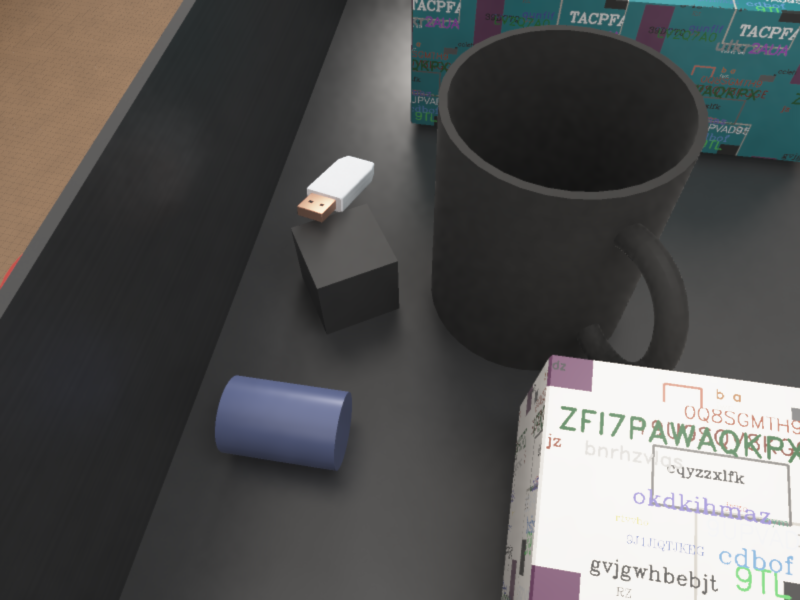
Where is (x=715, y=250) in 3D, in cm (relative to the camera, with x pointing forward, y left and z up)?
(30.6, -14.8, 2.3)

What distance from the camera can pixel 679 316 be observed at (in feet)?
0.63

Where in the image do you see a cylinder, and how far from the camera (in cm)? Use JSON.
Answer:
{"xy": [284, 422], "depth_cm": 23.0}

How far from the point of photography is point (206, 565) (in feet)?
0.75

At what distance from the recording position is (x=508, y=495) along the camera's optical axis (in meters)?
0.24

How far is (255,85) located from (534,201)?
0.511 feet

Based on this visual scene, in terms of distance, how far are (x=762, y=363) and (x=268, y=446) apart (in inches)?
8.02

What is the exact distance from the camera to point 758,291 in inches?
11.49

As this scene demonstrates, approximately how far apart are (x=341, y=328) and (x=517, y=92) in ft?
0.40

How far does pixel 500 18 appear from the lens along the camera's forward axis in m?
0.30

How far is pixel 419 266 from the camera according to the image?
30.3 centimetres

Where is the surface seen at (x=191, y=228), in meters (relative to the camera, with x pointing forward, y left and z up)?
(0.242, 0.078, 0.027)

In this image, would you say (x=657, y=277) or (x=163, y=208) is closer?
(x=657, y=277)

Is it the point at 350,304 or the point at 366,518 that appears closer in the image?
the point at 366,518

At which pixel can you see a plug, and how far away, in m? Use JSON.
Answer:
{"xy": [336, 188], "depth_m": 0.278}

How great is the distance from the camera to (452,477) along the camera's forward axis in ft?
0.81

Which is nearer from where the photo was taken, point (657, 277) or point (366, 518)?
point (657, 277)

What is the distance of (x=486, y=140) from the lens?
0.27 m

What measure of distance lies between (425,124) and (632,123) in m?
0.13
